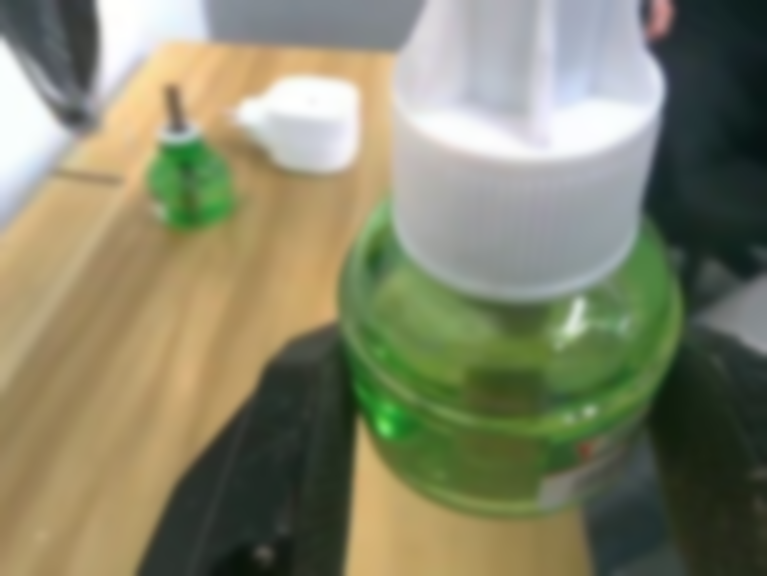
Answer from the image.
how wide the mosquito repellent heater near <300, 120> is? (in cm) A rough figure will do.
Around 8 cm, I'd say.

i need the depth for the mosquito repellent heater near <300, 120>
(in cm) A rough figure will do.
41 cm or so.

